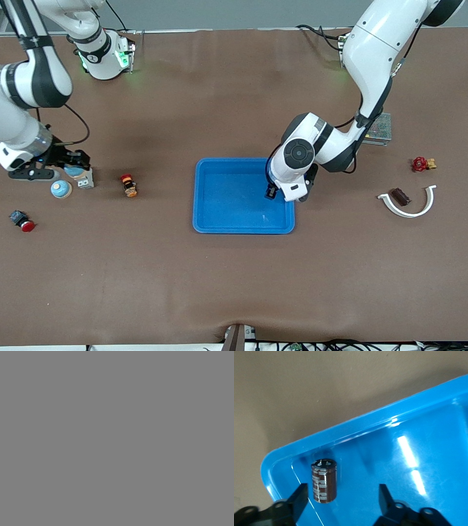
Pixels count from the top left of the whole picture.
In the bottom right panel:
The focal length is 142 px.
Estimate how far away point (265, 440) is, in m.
0.187
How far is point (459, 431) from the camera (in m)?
0.150
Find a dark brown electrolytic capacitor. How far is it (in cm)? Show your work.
Position in the image: (323, 481)
Endpoints: (323, 459), (323, 503)
Span in the image = 503 − 459 = 44 px
Physical span ≈ 4.8 cm
Distance = focal length × physical span / span in the image = 142 × 4.8 / 44 = 15.5 cm
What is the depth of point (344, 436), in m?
0.127
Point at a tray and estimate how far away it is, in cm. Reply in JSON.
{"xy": [409, 424], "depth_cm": 15.4}
